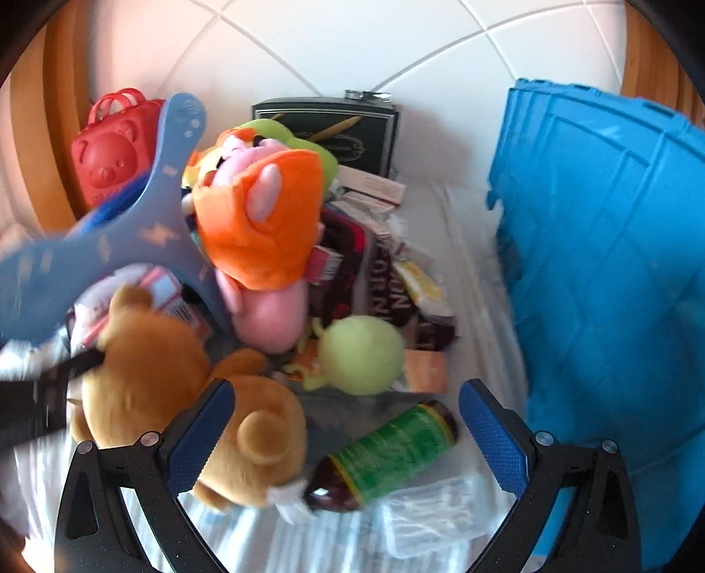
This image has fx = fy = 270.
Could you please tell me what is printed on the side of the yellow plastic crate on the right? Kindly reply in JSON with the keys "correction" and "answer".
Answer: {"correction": "The plastic crate on the right is blue, not yellow.", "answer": "No printing is clearly visible on its side."}
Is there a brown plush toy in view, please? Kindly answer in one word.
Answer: Yes
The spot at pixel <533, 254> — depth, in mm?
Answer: Approximately 200 mm
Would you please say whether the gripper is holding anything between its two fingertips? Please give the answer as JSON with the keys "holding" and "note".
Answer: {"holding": null, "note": "The gripper's fingers are open and nothing is gripped between them."}
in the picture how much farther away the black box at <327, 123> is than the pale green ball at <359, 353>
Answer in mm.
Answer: Approximately 227 mm
